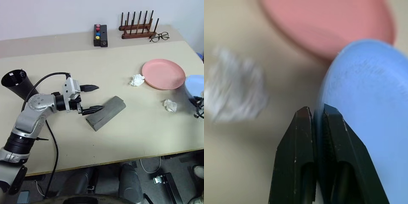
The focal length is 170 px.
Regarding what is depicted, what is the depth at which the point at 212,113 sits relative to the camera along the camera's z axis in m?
0.125

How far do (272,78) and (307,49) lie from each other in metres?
0.051

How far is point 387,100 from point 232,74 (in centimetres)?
14.6

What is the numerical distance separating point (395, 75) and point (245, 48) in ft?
0.501

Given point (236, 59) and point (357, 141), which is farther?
point (236, 59)

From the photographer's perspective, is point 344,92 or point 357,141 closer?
point 357,141

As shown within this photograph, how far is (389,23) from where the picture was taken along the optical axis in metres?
0.243

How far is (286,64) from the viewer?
0.171m

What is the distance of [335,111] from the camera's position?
8.2 cm

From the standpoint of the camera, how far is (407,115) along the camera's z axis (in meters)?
0.179

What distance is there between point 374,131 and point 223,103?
126 millimetres

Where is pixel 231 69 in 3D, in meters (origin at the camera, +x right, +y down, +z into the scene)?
(-0.066, -0.029, 0.145)

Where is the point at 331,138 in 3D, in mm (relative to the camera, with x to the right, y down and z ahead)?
(10, 14, 68)

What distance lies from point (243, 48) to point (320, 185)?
0.140 metres

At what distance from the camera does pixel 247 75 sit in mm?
148

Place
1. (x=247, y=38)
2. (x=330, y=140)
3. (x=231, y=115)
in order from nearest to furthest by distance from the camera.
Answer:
(x=330, y=140) → (x=231, y=115) → (x=247, y=38)

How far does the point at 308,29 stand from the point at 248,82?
97 mm

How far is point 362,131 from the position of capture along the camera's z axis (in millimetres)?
137

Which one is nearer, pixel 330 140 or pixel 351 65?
pixel 330 140

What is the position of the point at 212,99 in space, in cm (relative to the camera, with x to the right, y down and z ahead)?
(-7.4, -0.2, 12.9)

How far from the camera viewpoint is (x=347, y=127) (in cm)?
7.4

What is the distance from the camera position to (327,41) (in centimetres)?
20.0

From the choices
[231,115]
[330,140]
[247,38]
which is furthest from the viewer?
[247,38]
